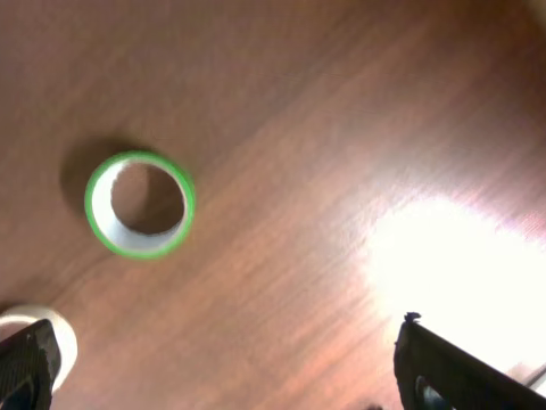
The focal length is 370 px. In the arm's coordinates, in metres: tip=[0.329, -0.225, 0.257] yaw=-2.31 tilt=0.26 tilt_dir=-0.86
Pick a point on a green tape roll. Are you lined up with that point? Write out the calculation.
Green tape roll: pixel (140, 205)
Spot straight below the gripper: (219, 194)
Gap right in the image ≈ -0.078 m
Gap up in the image ≈ -0.011 m
Image right, in the arm's axes = (cos(yaw), sin(yaw)) = (cos(-2.31), sin(-2.31)) = (-0.674, -0.739)
Image up, in the arm's axes = (-sin(yaw), cos(yaw)) = (0.739, -0.674)
Move = gap right × image right + gap up × image up = -0.078 × (-0.674, -0.739) + (-0.011) × (0.739, -0.674) = (0.044, 0.065) m
Goal = tip + move = (0.329, -0.225) + (0.044, 0.065) = (0.373, -0.160) m
Distance to move = √(0.044² + 0.065²) = 0.078 m
Lined up (within 0.02 m)? 0.078 ≥ 0.02, so no
